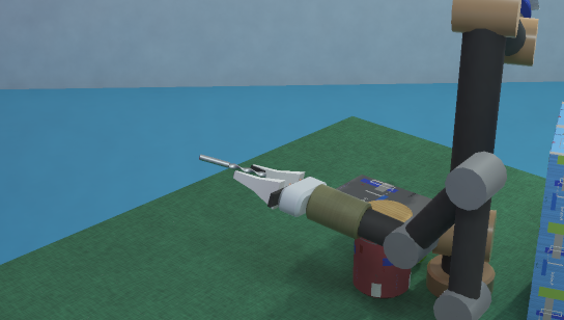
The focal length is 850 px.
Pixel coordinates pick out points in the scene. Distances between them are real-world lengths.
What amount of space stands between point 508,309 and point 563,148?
0.307 meters

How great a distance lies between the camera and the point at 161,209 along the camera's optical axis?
155.1 cm

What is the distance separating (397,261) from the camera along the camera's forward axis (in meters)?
1.119

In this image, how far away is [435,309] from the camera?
3.483ft

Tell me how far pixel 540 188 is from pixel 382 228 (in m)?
0.624

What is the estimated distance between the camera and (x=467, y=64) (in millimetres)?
1152

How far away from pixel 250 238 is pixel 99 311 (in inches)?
11.95

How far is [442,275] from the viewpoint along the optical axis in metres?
1.278

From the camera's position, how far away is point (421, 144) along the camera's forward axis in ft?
5.982

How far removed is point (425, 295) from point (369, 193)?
1.033 feet

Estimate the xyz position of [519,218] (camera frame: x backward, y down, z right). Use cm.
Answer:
(-151.7, 10.6, 43.0)

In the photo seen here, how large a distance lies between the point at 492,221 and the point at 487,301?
7.59 inches

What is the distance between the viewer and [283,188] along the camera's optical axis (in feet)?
3.848

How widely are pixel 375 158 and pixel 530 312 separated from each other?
0.663 meters

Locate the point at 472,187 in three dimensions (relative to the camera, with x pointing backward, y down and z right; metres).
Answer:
(-0.970, 0.032, 0.220)

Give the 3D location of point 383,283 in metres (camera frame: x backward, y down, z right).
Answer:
(-1.267, 0.184, 0.152)

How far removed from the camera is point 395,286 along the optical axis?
127.2cm

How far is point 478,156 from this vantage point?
0.997 m
